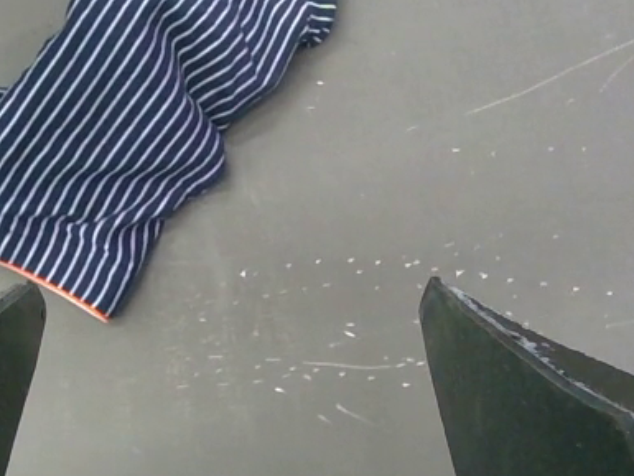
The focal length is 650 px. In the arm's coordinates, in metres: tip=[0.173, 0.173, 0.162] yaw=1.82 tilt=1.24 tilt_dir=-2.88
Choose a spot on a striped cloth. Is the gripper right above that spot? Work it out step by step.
Striped cloth: at (58, 173)
Going straight down, the gripper lands at: (242, 383)
Error right in the image ~ -0.082 m
Error up in the image ~ 0.087 m
Image right, in the arm's axes = (cos(yaw), sin(yaw)) = (cos(1.82), sin(1.82)) = (-0.247, 0.969)
Image up, in the arm's axes = (-sin(yaw), cos(yaw)) = (-0.969, -0.247)
Move = error right * image right + error up * image up = -0.082 * (-0.247, 0.969) + 0.087 * (-0.969, -0.247) = (-0.064, -0.101) m
Target = tip + move = (0.173, 0.173) + (-0.064, -0.101) = (0.109, 0.072) m
Length of the move = sqrt((-0.064)**2 + (-0.101)**2) = 0.120 m
Lined up (within 0.02 m)? 0.120 >= 0.02, so no
